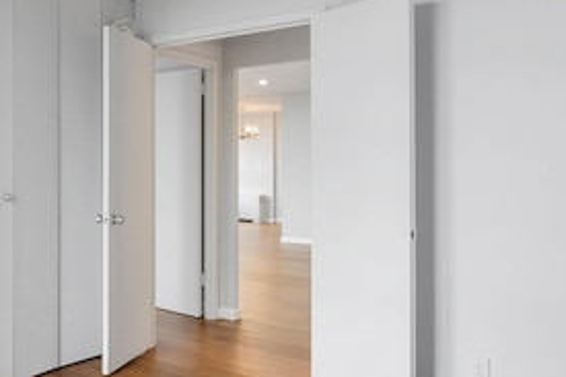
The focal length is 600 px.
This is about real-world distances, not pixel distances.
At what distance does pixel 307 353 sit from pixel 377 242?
136cm

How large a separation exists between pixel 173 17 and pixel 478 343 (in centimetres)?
266

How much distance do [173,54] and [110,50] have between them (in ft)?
3.49

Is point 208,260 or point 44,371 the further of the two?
point 208,260

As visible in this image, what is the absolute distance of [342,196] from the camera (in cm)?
339

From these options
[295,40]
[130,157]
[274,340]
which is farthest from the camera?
[295,40]

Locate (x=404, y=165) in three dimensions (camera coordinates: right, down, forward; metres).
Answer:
(0.55, -0.12, 3.13)

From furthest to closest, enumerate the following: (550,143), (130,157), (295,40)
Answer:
(295,40)
(130,157)
(550,143)

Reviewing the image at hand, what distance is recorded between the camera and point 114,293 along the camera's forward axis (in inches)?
140

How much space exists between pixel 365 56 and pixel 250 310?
2.88 metres

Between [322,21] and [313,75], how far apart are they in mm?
300

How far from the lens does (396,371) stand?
3.16m

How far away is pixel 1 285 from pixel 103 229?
69cm

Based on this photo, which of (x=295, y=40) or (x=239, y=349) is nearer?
(x=239, y=349)

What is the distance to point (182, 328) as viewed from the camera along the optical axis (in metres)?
4.73

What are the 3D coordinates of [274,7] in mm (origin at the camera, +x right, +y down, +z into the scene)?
(-71, -1107, 3671)

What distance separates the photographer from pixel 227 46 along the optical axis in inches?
205

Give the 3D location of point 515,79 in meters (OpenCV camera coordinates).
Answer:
(1.04, -0.52, 3.11)

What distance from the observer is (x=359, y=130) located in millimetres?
3314

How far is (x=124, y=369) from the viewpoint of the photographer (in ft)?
12.1

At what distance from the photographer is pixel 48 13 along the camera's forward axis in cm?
345

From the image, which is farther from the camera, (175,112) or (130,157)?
(175,112)

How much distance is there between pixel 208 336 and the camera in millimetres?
4538
